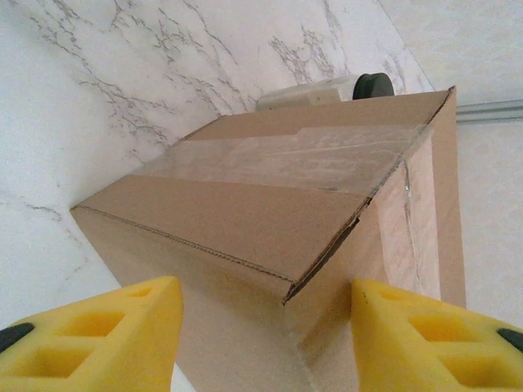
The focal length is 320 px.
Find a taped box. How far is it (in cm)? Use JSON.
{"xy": [273, 207], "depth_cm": 10.6}
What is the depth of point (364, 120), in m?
0.142
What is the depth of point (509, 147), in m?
0.662
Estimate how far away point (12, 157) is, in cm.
16.1
